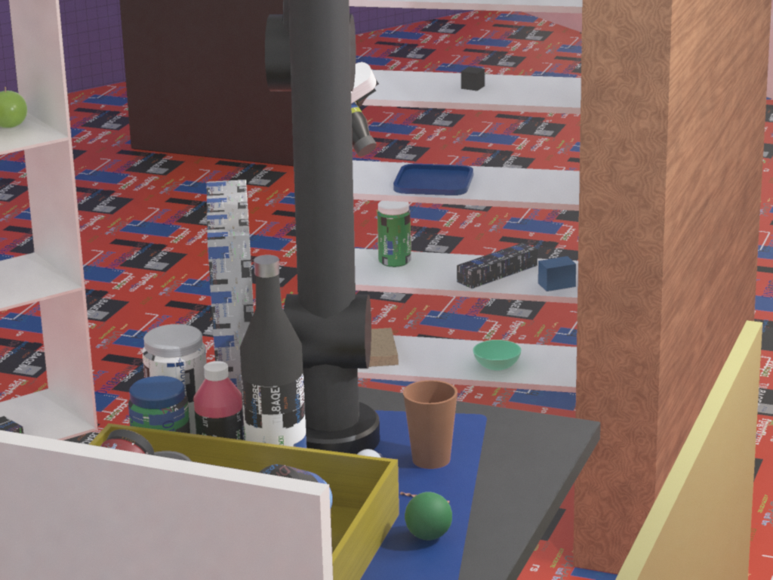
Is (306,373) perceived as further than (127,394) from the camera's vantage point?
No

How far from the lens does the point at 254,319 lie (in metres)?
2.40

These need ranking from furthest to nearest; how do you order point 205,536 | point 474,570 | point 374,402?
point 374,402, point 474,570, point 205,536

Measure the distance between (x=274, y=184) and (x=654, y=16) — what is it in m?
2.37

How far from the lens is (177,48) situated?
17.679 ft

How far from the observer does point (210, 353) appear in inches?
169.59

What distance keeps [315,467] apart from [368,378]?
1.76 meters

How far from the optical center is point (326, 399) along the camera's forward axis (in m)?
2.52

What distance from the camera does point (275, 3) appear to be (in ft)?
17.16

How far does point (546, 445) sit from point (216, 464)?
43.5cm

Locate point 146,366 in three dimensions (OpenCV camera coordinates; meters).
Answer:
(-0.312, 0.099, 2.564)

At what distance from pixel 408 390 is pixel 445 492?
14.3 centimetres

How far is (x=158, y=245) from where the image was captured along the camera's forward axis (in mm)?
4891

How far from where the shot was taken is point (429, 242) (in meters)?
4.87

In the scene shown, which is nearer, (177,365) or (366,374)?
(177,365)

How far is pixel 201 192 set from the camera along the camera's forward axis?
5.24m

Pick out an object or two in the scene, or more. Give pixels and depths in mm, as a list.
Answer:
- box (229, 271): 2487 mm
- cup (430, 421): 2476 mm

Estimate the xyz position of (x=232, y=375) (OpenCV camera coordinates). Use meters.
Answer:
(-0.199, 0.110, 2.544)
